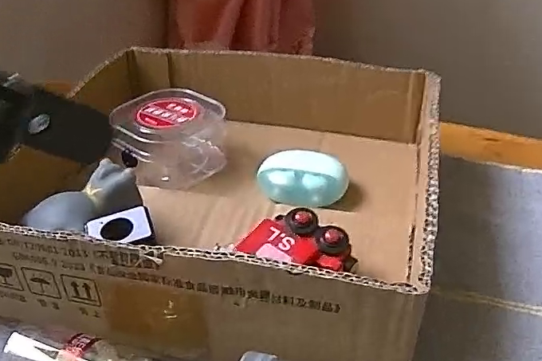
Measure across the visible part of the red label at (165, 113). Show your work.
Actual size: about 4.5 cm
Opposite edges: (134, 117), (198, 109)
Size in the image = sqrt((198 - 134)^2 + (117 - 109)^2) = 64 px
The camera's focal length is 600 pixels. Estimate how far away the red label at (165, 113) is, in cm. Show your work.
Distance from the camera = focal length * actual size / size in the image = 600 * 4.5 / 64 = 42.2 cm
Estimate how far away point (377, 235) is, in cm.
35.4
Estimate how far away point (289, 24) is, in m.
0.98
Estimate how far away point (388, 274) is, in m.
0.33
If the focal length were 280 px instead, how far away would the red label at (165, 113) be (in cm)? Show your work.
Distance from the camera = focal length * actual size / size in the image = 280 * 4.5 / 64 = 19.7 cm
